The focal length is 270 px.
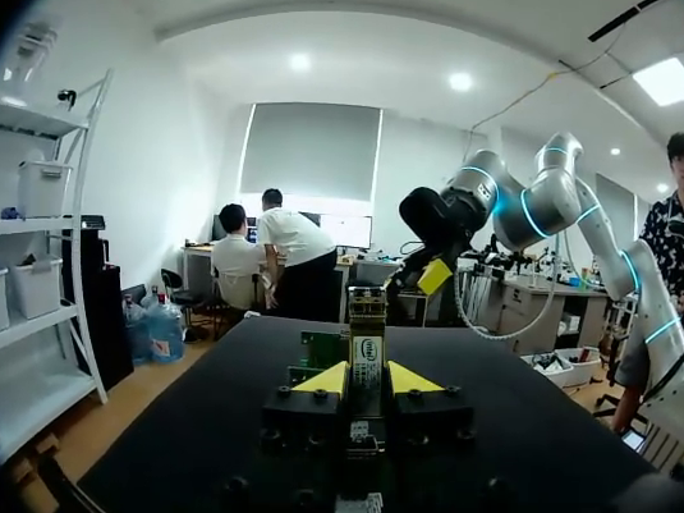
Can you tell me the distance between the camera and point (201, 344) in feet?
6.416

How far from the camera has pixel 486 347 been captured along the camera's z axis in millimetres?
575

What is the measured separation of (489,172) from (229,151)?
3421 mm

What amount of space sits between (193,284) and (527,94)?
3995mm

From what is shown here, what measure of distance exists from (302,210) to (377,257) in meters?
1.055

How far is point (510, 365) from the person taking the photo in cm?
46.6

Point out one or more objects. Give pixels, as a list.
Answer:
- module (366,349)

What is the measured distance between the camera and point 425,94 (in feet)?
7.960

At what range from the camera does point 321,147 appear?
3030mm

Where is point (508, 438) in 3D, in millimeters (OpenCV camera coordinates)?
(220, 249, 251)

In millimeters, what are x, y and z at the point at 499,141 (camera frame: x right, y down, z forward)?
(1947, -1483, 2751)

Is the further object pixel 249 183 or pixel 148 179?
pixel 249 183

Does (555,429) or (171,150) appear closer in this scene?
(555,429)

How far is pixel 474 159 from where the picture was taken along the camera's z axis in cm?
45.1

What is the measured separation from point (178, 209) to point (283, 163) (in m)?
1.352

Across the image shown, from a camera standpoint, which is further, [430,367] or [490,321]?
[490,321]

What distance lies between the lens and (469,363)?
492mm

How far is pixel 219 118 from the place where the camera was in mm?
2817
